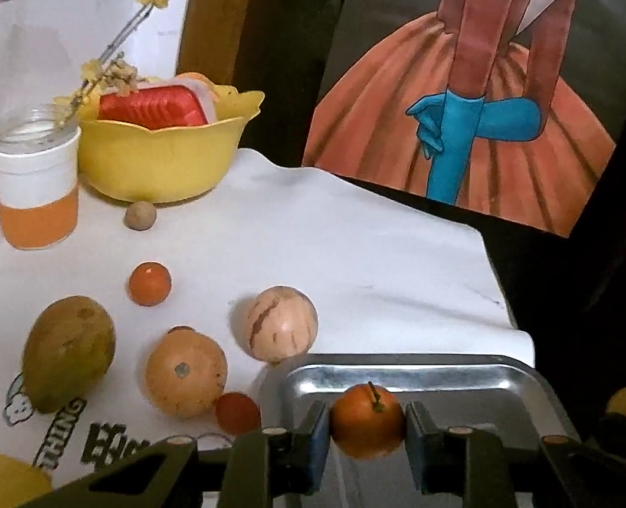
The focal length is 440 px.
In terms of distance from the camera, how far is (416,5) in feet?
2.091

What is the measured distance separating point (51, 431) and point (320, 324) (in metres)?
0.204

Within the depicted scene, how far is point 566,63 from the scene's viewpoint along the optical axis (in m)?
0.655

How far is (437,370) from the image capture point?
282 millimetres

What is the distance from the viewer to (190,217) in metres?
0.419

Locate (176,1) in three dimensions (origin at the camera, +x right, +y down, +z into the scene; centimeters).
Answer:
(-18.2, -32.6, 47.5)

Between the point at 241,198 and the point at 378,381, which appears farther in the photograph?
the point at 241,198

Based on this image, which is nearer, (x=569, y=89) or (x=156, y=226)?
(x=156, y=226)

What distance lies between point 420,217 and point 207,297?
0.307 metres

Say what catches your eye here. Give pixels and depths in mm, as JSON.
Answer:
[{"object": "small orange", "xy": [367, 424], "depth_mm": 129}, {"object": "white cloth", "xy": [363, 252], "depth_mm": 429}, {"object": "metal tray", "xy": [410, 376], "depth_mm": 278}, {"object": "yellow bowl", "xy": [163, 158], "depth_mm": 366}]

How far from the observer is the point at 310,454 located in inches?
3.98

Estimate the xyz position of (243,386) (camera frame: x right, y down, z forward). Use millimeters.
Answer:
(-44, 81, 261)

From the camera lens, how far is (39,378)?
0.630 feet

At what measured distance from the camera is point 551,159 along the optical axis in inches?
29.87

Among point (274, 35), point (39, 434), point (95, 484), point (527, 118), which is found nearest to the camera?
point (95, 484)

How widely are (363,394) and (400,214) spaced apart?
408 millimetres

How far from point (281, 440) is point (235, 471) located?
22mm

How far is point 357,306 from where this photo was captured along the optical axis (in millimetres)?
352
